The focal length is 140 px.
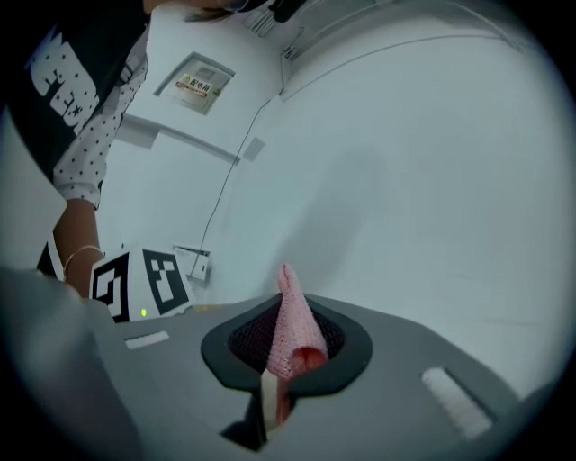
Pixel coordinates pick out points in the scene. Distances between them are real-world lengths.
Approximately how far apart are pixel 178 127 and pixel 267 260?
41.73 inches

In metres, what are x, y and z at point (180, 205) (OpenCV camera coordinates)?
(-0.783, -0.159, 0.815)

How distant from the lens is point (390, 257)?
269mm

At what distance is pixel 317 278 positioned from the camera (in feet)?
1.322

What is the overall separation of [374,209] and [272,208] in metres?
0.457

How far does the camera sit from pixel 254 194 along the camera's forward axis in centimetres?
82.4

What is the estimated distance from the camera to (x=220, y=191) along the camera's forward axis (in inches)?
38.42

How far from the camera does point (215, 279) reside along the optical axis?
973 millimetres

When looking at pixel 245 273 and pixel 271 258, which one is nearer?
pixel 271 258

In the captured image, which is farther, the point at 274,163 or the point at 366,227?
the point at 274,163

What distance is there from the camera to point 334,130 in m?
0.477

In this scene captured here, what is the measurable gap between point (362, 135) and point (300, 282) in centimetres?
55.2

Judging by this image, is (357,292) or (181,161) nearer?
(357,292)

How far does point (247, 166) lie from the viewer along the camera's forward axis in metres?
1.029

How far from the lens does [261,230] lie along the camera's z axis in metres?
0.677

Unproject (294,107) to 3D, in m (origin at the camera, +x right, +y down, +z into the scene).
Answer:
(0.036, -0.843, 0.767)

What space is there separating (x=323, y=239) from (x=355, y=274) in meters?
0.143
